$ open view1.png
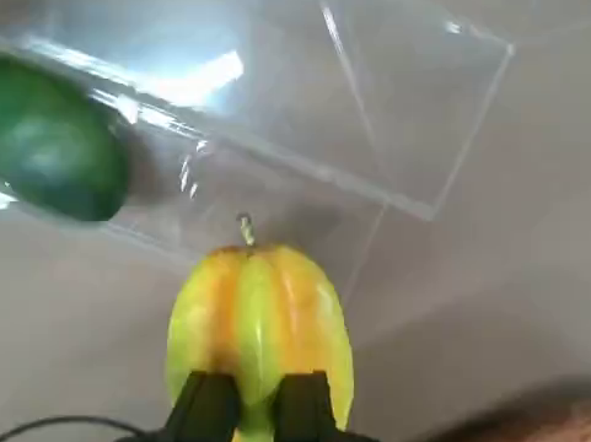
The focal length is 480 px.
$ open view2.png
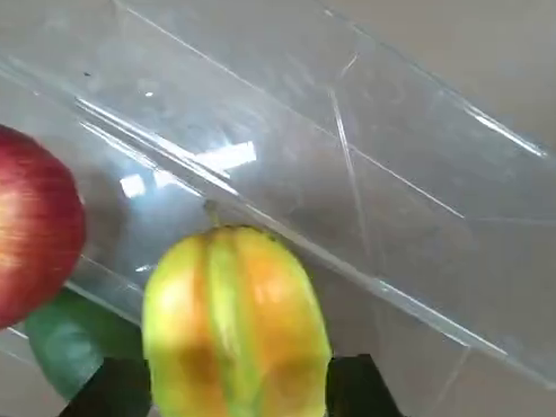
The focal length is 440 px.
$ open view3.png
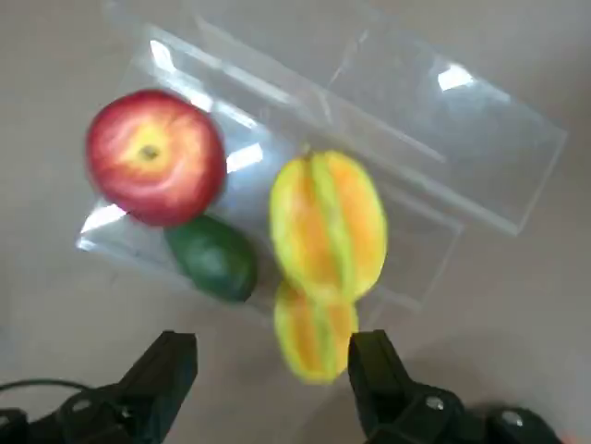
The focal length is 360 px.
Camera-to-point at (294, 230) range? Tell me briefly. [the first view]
The depth at the point at (294, 230) is 300 mm.

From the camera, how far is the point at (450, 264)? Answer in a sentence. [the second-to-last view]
The estimated depth of the point at (450, 264) from the camera is 322 mm.

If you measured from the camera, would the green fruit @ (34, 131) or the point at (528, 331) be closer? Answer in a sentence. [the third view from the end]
Measured from the camera, the closer of the green fruit @ (34, 131) and the point at (528, 331) is the green fruit @ (34, 131).

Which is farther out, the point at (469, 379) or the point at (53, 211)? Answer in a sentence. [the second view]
Of the point at (469, 379) and the point at (53, 211), the camera is farther from the point at (469, 379).

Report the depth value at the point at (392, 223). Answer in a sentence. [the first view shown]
The camera is separated from the point at (392, 223) by 308 mm.

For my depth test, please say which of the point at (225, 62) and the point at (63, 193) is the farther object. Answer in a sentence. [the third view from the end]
Between the point at (225, 62) and the point at (63, 193), the greater distance from the camera belongs to the point at (225, 62).

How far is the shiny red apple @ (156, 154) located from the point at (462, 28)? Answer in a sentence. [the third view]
A string stretched from the shiny red apple @ (156, 154) to the point at (462, 28) would measure 354 mm.

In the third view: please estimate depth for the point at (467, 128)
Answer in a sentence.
The point at (467, 128) appears at a camera distance of 388 mm.

